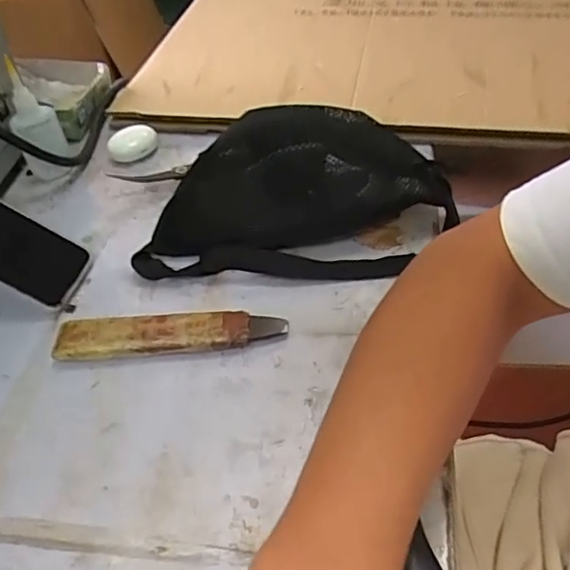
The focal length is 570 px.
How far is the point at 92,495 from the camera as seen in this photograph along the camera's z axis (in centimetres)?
39.7

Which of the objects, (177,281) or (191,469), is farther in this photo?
(177,281)

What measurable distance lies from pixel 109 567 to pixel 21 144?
42.6cm

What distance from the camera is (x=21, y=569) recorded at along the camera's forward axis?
0.367 m

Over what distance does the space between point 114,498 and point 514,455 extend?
39.6cm

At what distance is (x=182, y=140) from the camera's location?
689 mm

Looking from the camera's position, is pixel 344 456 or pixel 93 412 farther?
pixel 93 412

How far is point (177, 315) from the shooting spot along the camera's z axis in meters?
0.480

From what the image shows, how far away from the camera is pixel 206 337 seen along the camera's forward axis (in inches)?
18.21

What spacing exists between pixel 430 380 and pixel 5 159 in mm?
484

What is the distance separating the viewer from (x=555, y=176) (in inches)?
13.55

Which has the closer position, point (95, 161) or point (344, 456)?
point (344, 456)

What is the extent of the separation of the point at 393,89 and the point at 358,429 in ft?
1.627

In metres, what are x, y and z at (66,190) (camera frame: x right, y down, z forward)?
(-0.241, -0.104, 0.640)

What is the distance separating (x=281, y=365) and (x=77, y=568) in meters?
0.195

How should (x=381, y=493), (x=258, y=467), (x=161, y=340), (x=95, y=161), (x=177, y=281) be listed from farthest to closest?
(x=95, y=161) → (x=177, y=281) → (x=161, y=340) → (x=258, y=467) → (x=381, y=493)

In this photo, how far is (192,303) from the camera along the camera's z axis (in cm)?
51.5

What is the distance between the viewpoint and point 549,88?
2.140ft

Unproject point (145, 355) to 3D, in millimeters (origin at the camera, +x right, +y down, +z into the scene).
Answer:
(-113, 57, 468)

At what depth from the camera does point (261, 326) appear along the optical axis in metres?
0.473

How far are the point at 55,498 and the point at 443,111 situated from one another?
1.764ft

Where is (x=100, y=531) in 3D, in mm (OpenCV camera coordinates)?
(-121, 162, 380)

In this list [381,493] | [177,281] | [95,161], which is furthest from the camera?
[95,161]
